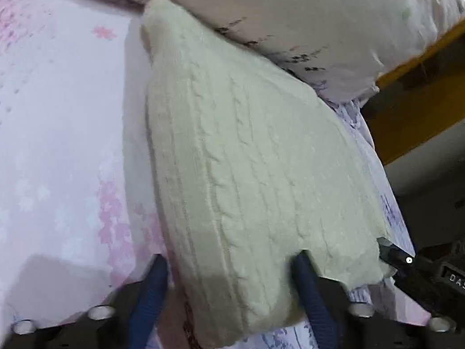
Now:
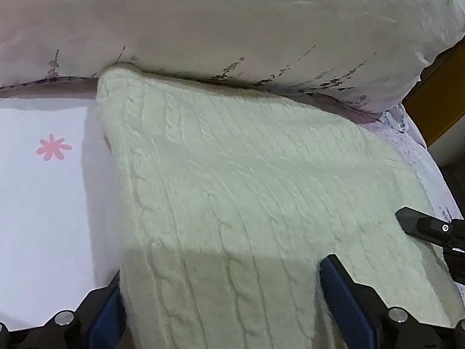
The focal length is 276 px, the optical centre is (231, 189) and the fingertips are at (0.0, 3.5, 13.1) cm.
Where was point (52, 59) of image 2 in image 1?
out of view
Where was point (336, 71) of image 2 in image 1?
[306, 47]
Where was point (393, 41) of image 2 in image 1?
[354, 36]
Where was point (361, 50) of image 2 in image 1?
[328, 35]
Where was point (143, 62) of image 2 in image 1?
[181, 0]
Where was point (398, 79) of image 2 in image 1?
[355, 70]
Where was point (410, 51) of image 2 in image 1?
[367, 49]
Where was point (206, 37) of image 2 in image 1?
out of view
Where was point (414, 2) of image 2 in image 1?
[373, 10]
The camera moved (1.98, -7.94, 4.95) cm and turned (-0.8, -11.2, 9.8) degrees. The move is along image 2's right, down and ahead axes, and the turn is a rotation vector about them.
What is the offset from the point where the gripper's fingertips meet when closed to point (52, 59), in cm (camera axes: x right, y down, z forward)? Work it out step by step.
Same point in image 1: out of view, so can't triangulate
Depth by eye ≈ 11.8 cm
Right of the camera ≈ -10.1 cm
Down from the camera ≈ -7.3 cm
Offset = (right, down, depth) - fingertips = (-10.1, -7.3, 11.8) - (0.0, 3.5, 13.1) = (-10.1, -10.8, -1.3) cm
Between the fingers? no
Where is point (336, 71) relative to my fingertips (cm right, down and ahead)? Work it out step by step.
Same point in image 1: (306, 47)
Lens distortion: too large to triangulate
Depth by eye ≈ 19.7 cm
Right of the camera ≈ 8.5 cm
Down from the camera ≈ -9.6 cm
Offset = (right, down, depth) - fingertips = (8.5, -9.6, 19.7) - (0.0, 3.5, 13.1) = (8.5, -13.1, 6.6) cm
Between the fingers? no
